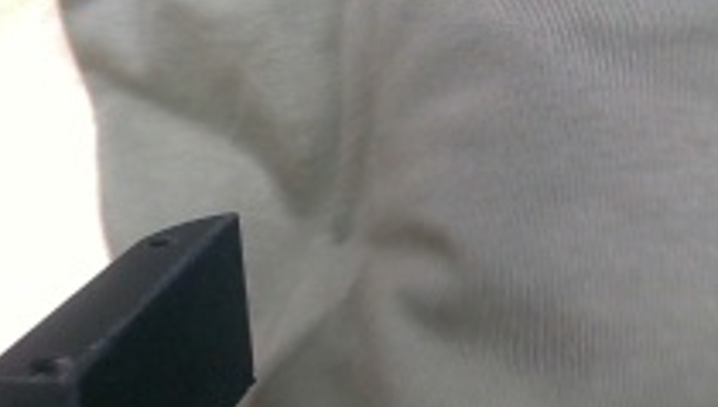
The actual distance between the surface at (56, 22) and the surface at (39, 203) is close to 46 millimeters.
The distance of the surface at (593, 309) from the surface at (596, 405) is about 10 millimeters.
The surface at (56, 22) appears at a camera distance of 187 millimeters.
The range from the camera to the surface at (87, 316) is 76 millimeters.
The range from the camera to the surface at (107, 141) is 160 millimeters.
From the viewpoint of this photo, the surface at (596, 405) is 72 millimeters away.
